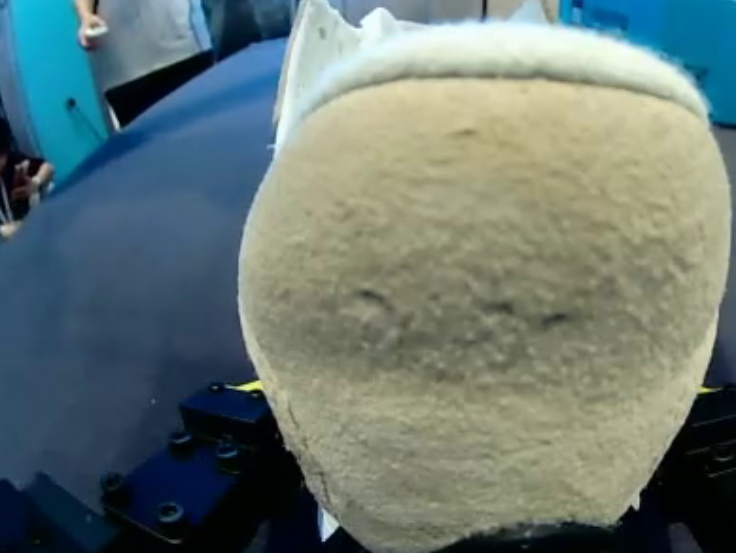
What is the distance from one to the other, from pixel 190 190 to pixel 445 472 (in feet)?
0.936

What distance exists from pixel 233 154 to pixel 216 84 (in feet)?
1.067

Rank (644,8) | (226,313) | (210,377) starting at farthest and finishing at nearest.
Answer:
(644,8) → (226,313) → (210,377)

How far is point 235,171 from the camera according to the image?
0.290 m

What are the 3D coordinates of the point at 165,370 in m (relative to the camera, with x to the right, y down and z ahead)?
(-0.093, 0.043, 0.159)

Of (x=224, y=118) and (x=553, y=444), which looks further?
(x=224, y=118)

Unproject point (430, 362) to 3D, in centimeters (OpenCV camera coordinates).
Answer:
(0.7, 1.1, 4.8)

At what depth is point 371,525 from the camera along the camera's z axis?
0.209 ft

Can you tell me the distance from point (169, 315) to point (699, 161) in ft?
0.686

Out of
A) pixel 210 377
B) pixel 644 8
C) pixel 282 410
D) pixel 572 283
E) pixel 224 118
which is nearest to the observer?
pixel 572 283

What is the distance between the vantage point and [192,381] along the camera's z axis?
0.154 meters

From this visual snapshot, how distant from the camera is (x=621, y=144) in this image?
0.037 meters

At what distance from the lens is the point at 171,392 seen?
0.150 meters

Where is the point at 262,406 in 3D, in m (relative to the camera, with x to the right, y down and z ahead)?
(-0.023, 0.027, 0.079)

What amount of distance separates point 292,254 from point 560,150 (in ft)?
0.116

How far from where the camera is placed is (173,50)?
938 mm

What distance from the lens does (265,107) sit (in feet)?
1.317

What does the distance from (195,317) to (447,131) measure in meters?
0.171

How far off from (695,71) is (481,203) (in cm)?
38.9

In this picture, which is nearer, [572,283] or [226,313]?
[572,283]

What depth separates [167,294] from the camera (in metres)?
0.195

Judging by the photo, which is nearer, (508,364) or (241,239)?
(508,364)

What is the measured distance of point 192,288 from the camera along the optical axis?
196 mm
